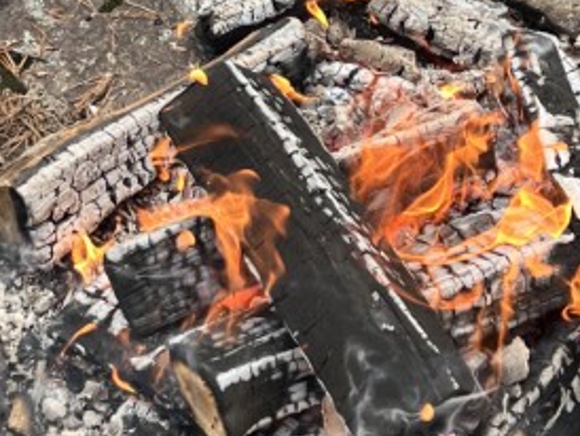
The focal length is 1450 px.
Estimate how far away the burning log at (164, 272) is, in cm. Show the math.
Edges: (114, 298), (223, 261)
Actual size ≈ 19.3 cm
Size in the image = √((223 − 114)² + (298 − 261)²) = 115 px
Depth = focal length × actual size ÷ size in the image = 1450 × 19.3 ÷ 115 = 243.3 cm
